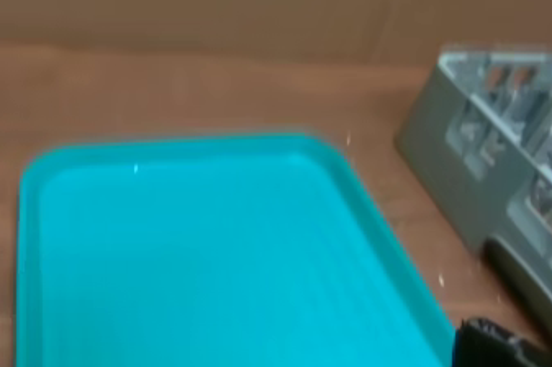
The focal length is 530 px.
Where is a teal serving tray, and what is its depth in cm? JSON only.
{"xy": [235, 321], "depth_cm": 38.3}
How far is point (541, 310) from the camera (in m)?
0.411
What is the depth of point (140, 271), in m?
0.407
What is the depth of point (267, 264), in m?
0.428
